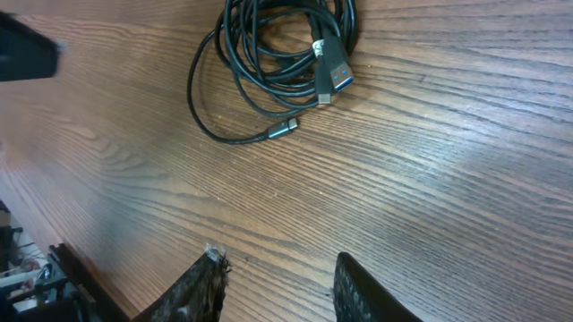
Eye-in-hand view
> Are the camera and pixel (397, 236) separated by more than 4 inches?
yes
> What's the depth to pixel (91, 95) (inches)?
17.3 inches
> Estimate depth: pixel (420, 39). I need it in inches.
7.4 inches
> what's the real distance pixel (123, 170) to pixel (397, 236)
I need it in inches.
13.8 inches
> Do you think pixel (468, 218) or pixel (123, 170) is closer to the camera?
pixel (468, 218)
